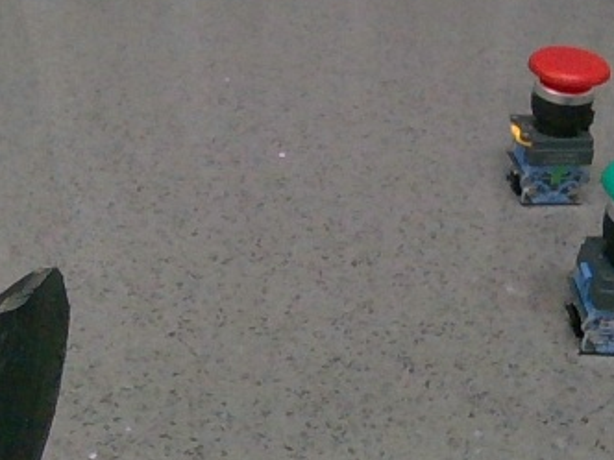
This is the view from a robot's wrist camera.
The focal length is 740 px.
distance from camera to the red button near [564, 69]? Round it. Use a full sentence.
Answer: The red button near [564, 69] appears at a camera distance of 35 centimetres.
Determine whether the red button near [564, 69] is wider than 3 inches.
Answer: no
